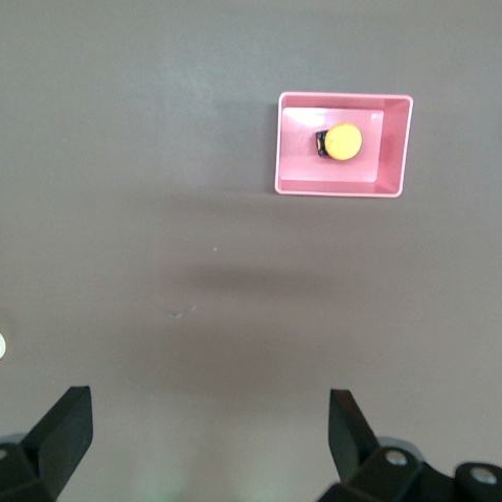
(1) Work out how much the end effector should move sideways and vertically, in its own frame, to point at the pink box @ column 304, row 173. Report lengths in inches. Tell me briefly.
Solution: You'd move 3.8 in right and 4.7 in up.
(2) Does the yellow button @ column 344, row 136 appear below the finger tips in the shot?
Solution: No.
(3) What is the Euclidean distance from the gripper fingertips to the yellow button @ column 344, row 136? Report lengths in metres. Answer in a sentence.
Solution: From the fingertips, the distance to the yellow button @ column 344, row 136 comes to 0.347 m.
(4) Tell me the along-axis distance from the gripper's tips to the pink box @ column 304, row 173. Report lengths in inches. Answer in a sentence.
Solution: The fingertips would draw level with the pink box @ column 304, row 173 after a forward move of 14.6 in.
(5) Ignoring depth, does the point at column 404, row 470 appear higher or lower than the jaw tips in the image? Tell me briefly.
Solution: The point at column 404, row 470 is lower in the image.
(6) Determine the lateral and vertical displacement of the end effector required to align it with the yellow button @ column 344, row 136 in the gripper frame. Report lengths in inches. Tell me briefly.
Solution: It's 4.9 in right and 6.0 in up.
